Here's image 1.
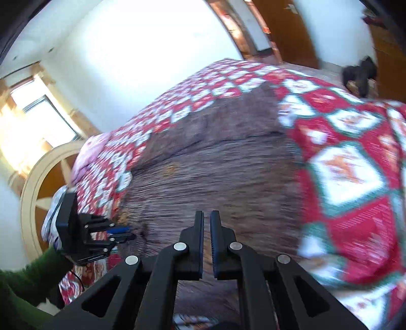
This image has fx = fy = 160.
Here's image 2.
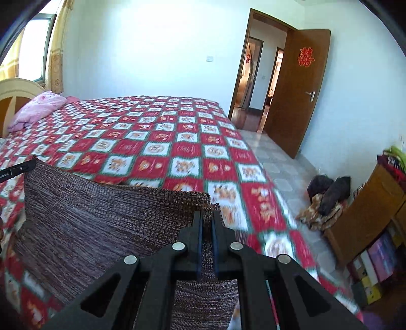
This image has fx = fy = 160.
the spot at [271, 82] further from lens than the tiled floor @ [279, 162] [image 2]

Yep.

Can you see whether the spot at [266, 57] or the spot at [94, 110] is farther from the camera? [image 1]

The spot at [266, 57].

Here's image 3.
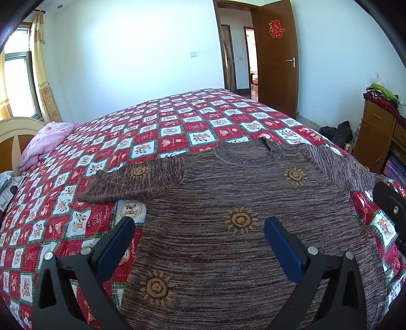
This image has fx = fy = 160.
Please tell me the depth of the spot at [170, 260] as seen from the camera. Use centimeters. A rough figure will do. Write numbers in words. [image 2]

Six centimetres.

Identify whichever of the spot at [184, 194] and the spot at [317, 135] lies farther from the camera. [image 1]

The spot at [184, 194].

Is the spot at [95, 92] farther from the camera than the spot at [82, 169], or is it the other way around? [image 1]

The spot at [95, 92].

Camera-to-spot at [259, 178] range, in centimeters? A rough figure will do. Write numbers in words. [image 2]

Forty-two centimetres.

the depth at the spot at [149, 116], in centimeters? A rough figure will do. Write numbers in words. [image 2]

Seventy-one centimetres.

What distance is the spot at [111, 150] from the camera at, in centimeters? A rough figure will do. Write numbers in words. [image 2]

Forty-two centimetres.

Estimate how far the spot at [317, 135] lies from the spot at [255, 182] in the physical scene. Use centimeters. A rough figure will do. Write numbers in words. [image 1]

Twelve centimetres.

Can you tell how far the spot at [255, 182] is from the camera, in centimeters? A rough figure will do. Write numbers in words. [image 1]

Twenty centimetres.

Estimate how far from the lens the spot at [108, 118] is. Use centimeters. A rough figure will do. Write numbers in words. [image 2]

Sixty-five centimetres.

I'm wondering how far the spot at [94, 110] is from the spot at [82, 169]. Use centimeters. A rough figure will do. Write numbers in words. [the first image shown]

One hundred forty-six centimetres.

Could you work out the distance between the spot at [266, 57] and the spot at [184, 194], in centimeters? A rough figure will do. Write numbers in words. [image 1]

Three hundred eighty-four centimetres.

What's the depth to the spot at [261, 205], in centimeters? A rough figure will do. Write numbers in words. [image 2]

Thirty-three centimetres.

